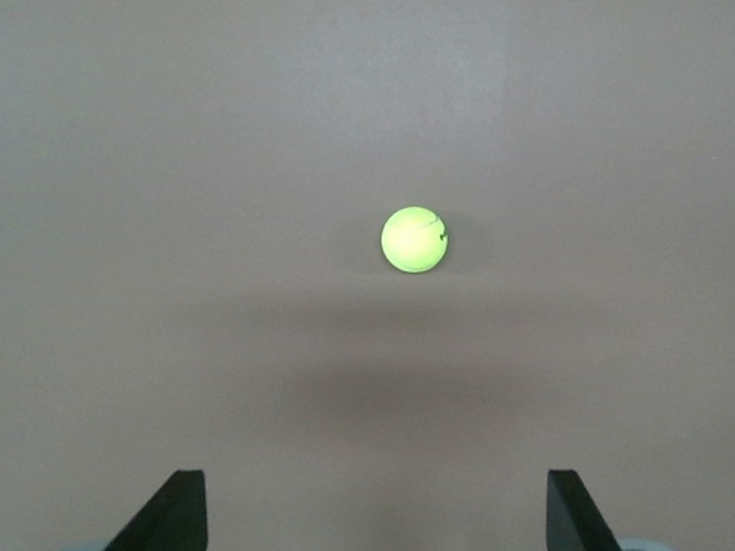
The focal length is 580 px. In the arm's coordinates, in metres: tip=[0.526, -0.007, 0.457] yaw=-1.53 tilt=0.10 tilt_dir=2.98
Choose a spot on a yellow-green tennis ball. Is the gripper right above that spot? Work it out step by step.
Yellow-green tennis ball: pixel (415, 231)
Going straight down, the gripper lands at: (412, 247)
Gap right in the picture ≈ 0.004 m
Gap up in the picture ≈ 0.015 m
Picture right, in the arm's axes = (cos(yaw), sin(yaw)) = (cos(-1.53), sin(-1.53)) = (0.041, -0.999)
Picture up, in the arm's axes = (-sin(yaw), cos(yaw)) = (0.999, 0.041)
Move = gap right × picture right + gap up × picture up = 0.004 × (0.041, -0.999) + 0.015 × (0.999, 0.041) = (0.015, -0.003) m
Target = tip + move = (0.526, -0.007) + (0.015, -0.003) = (0.541, -0.010) m
Distance to move = √(0.015² + (-0.003)²) = 0.015 m
Lined up (within 0.02 m)? 0.015 < 0.02, so yes
